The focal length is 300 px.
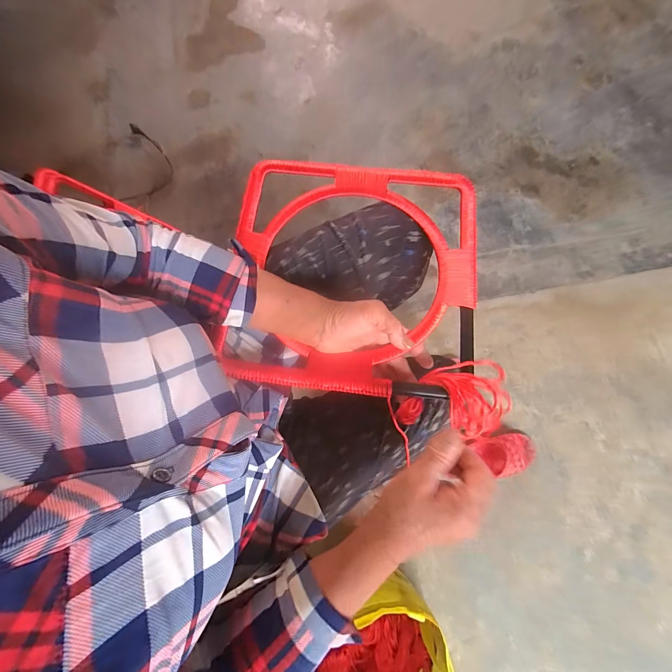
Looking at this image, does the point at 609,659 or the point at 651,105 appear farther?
the point at 651,105

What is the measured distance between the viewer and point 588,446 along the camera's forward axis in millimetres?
756

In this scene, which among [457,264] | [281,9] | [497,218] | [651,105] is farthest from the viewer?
[281,9]

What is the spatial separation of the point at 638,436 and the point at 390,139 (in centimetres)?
112.5

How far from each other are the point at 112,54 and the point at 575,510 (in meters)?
2.08

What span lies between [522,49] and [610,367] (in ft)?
3.82

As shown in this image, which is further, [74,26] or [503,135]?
[74,26]

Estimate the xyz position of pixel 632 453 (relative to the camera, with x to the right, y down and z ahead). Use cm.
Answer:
(73.4, 29.1, 74.6)

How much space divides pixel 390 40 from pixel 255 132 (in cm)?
66.0

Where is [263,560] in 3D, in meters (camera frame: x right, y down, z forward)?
(-0.082, 0.252, 0.338)

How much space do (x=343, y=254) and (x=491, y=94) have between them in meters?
1.13

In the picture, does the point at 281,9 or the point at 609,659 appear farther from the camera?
the point at 281,9

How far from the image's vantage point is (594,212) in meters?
0.98

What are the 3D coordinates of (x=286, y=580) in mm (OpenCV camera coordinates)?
(-48, 238, 293)

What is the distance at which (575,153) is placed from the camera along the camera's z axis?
1.04 meters

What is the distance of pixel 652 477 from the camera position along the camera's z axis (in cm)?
73.2

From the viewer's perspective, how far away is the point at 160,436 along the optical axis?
9.05 inches

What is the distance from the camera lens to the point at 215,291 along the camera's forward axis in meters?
0.33

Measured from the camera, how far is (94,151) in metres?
0.99

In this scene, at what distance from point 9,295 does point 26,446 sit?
0.271 ft

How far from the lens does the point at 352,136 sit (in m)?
1.07

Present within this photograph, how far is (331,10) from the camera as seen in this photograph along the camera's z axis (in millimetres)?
1238

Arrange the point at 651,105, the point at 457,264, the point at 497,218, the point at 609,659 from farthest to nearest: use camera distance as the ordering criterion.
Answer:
1. the point at 651,105
2. the point at 497,218
3. the point at 609,659
4. the point at 457,264
